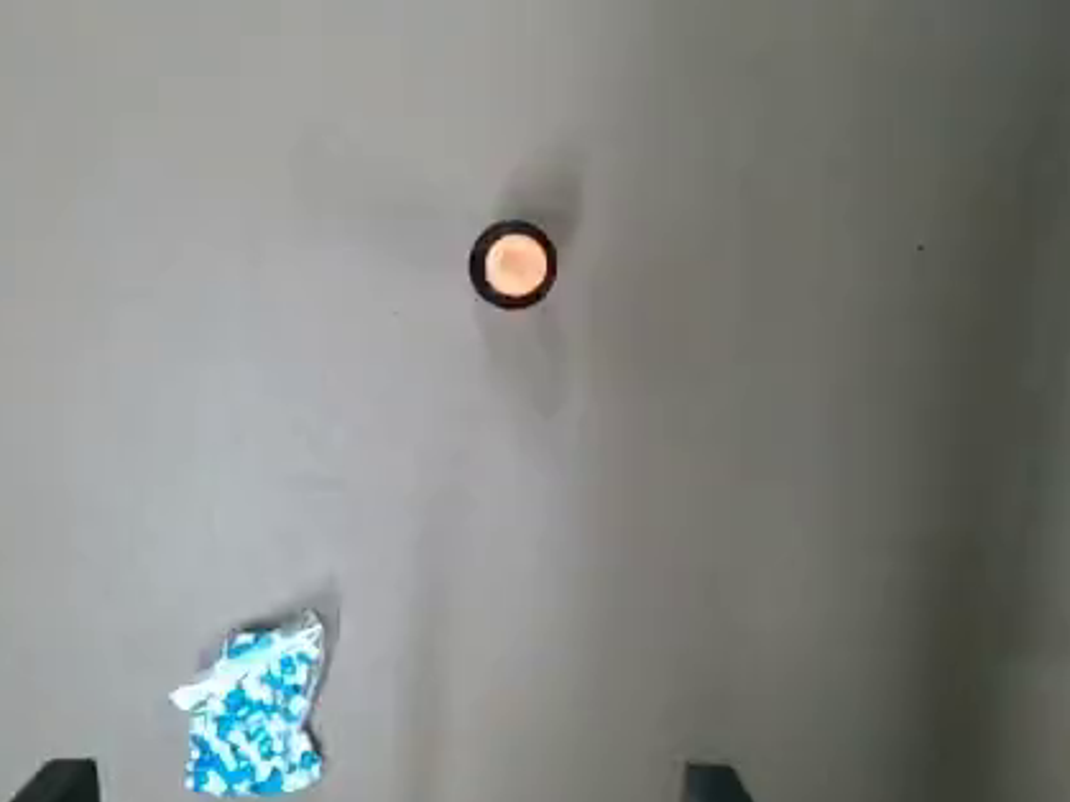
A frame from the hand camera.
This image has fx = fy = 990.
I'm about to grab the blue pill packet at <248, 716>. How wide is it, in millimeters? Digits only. 90
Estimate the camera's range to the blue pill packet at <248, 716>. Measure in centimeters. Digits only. 59.9
